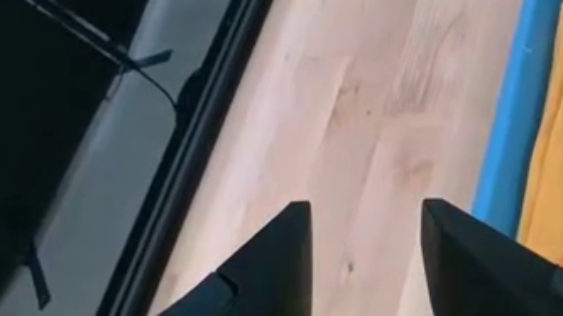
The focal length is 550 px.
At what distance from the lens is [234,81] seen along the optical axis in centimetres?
49.7

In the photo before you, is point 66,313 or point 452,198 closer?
point 452,198

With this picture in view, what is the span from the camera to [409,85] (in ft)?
1.274

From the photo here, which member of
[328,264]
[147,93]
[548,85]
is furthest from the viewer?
[147,93]

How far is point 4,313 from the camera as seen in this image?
195.7 centimetres

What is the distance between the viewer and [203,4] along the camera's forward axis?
2.121 meters

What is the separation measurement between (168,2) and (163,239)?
2008 millimetres

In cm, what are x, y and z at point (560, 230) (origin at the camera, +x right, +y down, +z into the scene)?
(14.3, 3.7, 27.4)

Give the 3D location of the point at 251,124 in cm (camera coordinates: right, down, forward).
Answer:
(-2.5, -2.9, 46.8)

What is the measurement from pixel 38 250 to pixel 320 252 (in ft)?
6.168

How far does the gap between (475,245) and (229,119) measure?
0.416 m

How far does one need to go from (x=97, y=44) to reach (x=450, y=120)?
6.769 ft

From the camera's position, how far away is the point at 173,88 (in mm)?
1974

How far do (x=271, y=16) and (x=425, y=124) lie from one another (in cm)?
21.6

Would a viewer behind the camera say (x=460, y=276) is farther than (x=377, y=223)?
No

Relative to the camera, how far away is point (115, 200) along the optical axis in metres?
1.868

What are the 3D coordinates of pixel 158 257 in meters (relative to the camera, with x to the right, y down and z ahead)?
(-0.097, 0.078, 0.446)

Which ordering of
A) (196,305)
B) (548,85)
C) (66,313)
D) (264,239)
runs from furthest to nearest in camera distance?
(66,313) > (548,85) > (264,239) > (196,305)

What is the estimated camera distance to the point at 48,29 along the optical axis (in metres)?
2.039

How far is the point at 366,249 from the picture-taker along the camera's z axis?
34.9 centimetres

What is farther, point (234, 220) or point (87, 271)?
point (87, 271)

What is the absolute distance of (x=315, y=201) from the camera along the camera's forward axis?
390 millimetres

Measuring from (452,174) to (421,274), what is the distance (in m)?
0.065
